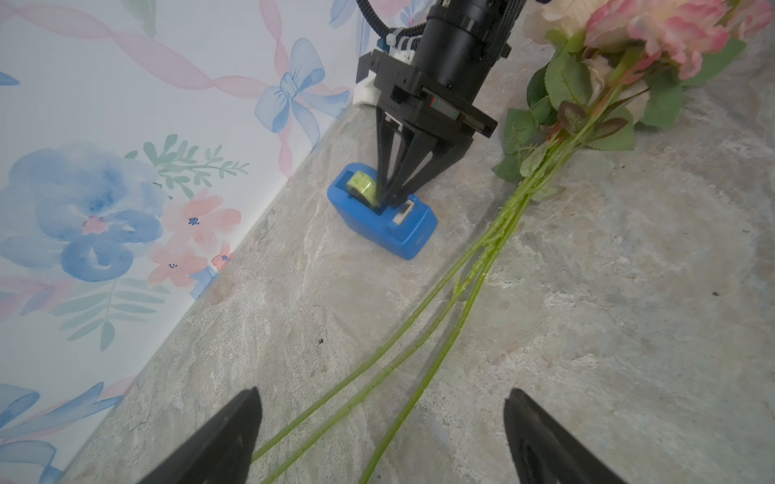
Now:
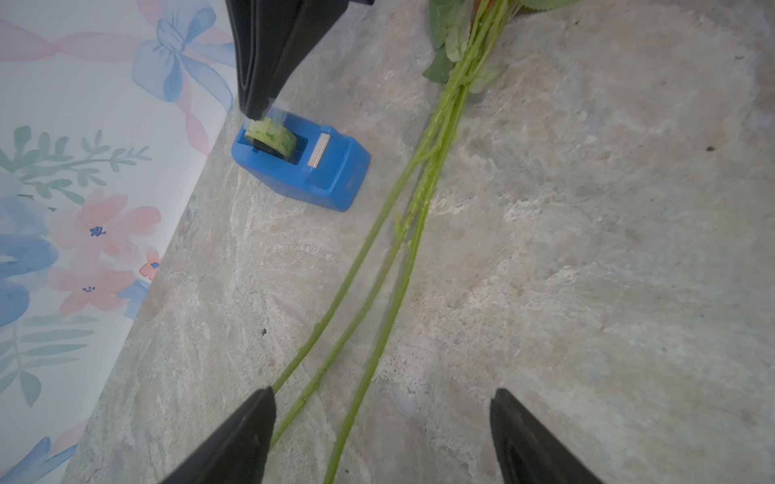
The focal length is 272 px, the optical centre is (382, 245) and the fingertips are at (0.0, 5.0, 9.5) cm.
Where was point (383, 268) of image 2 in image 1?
[437, 315]
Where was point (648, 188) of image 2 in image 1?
[663, 310]
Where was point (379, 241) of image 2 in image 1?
[438, 294]
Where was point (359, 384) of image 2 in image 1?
[403, 407]
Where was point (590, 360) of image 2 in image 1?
[599, 433]
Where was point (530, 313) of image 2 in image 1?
[555, 384]
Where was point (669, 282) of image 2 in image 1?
[671, 388]
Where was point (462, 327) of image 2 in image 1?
[497, 381]
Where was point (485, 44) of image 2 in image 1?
[550, 169]
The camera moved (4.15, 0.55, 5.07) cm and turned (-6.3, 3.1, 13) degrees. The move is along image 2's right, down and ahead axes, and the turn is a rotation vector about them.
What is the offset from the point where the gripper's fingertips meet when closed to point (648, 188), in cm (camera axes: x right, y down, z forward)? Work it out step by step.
In image 1: (663, 310)
Lens distortion: small, but non-square pixels can throw off triangulation
Depth by eye ≈ 13.4 cm
Right of the camera = (x − centre x) × depth / focal length = (648 − 382) × 13.4 / 272 = 13.1 cm
Down from the camera = (y − centre y) × depth / focal length = (188 − 245) × 13.4 / 272 = -2.8 cm
Offset = (right, down, depth) − fingertips = (13.1, -2.8, 13.4) − (0.0, 5.0, 9.5) = (13.1, -7.8, 3.9) cm
Is that point where the fingertips would close? no
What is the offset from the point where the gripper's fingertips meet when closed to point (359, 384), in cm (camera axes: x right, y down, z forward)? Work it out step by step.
In image 1: (403, 407)
Lens distortion: small
Without the rotation = (403, 407) rotated by (6.3, -3.1, -13) degrees = (418, 362)
Disparity in x = 418 − 359 = 59 px
Pixels from centre = 418 − 382 = 36 px
Depth = (focal length × move right − pixels from centre × move ahead) / disparity = (272 × 4.15 − 36 × 5.07) / 59 = (1128.8 − 182.52) / 59 = 946.28 / 59 = 16.0 cm
Right of the camera ≈ -1.4 cm
Down from the camera ≈ 7.7 cm
Offset = (right, down, depth) − fingertips = (-1.4, 7.7, 16.0) − (0.0, 5.0, 9.5) = (-1.4, 2.7, 6.5) cm
Is that point where the fingertips would close? no
